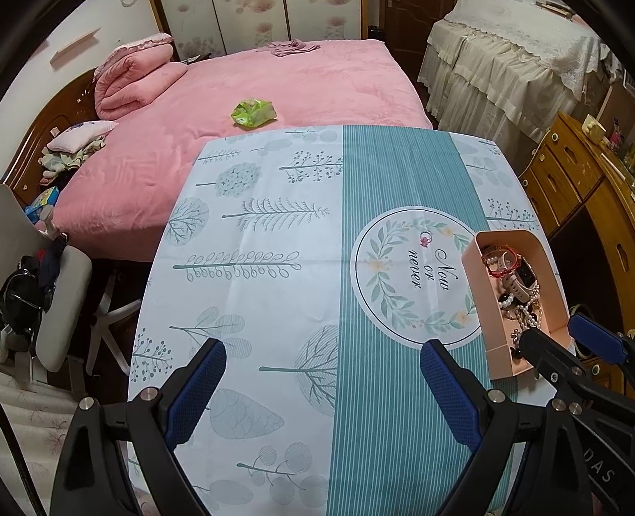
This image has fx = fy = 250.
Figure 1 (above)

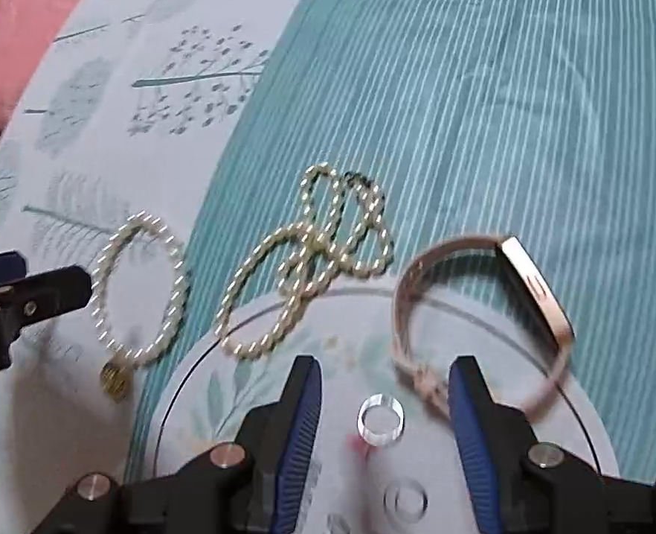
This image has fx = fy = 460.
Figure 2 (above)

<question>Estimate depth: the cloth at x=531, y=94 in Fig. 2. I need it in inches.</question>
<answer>The cloth at x=531, y=94 in Fig. 2 sits about 6.9 in away.</answer>
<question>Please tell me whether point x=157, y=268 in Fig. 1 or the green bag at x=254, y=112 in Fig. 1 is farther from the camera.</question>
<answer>The green bag at x=254, y=112 in Fig. 1 is further.</answer>
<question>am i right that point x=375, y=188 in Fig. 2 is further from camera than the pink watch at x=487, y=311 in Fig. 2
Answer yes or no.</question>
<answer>yes</answer>
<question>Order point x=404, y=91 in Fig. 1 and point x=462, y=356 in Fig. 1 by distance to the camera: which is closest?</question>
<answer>Point x=462, y=356 in Fig. 1 is the nearer one.</answer>
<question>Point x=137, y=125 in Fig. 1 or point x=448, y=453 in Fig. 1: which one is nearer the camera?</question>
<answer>Point x=448, y=453 in Fig. 1 is nearer the lens.</answer>
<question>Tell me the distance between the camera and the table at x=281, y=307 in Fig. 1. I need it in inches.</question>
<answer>Roughly 11.5 in from the viewpoint.</answer>
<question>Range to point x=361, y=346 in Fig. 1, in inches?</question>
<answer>10.3 in.</answer>
